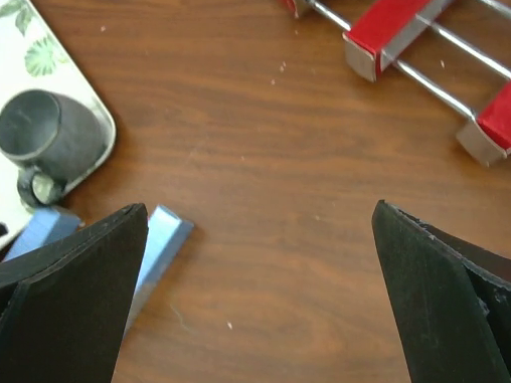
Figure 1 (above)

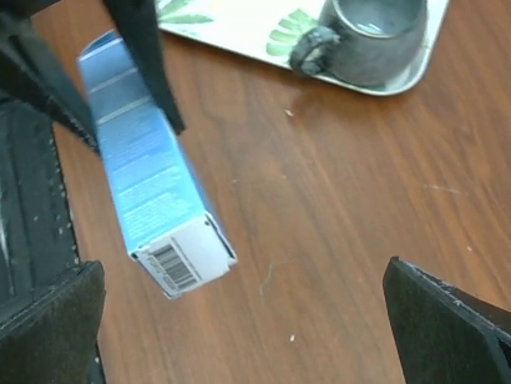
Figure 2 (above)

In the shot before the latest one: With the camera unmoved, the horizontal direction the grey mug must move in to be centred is right.
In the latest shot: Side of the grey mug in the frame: right.
